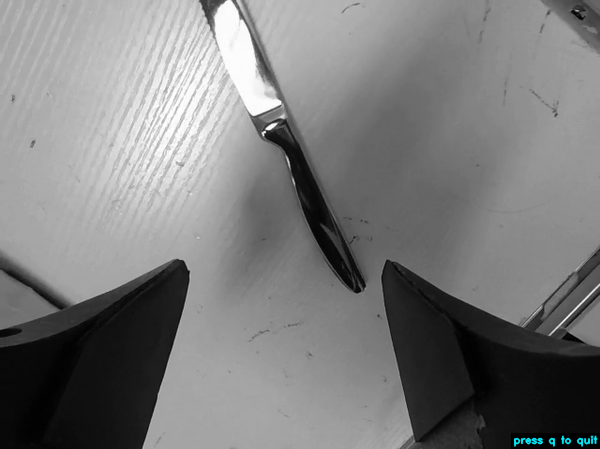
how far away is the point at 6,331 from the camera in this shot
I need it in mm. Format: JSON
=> {"value_mm": 78}
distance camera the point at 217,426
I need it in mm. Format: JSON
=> {"value_mm": 255}
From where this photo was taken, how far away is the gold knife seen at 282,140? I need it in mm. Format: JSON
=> {"value_mm": 187}
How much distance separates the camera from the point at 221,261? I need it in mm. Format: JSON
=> {"value_mm": 211}
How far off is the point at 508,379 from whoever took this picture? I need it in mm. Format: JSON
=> {"value_mm": 62}
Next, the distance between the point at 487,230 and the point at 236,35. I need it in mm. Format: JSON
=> {"value_mm": 171}
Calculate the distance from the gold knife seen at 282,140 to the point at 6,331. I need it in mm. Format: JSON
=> {"value_mm": 139}
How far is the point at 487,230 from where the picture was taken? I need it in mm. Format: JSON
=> {"value_mm": 212}
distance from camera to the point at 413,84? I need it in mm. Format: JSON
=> {"value_mm": 182}
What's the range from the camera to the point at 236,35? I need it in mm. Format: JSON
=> {"value_mm": 170}
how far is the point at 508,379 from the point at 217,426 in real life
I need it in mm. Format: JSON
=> {"value_mm": 242}
